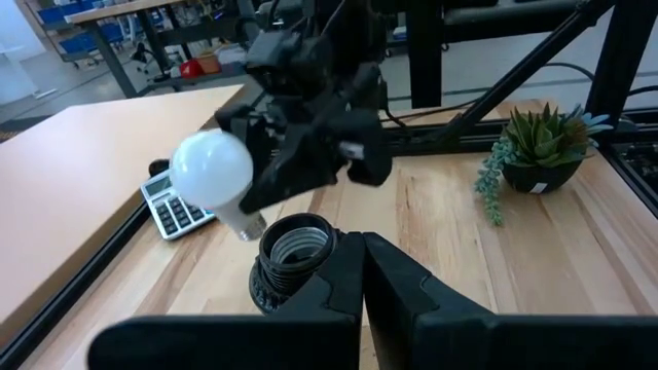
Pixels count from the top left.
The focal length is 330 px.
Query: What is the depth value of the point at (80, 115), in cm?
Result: ~117.1cm
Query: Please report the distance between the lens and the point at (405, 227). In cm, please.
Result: ~45.0cm
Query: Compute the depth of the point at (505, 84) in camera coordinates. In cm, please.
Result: ~48.7cm
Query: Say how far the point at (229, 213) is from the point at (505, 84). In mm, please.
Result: ~442mm
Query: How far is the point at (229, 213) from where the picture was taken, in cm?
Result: ~25.1cm
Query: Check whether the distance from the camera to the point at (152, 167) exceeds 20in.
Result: yes
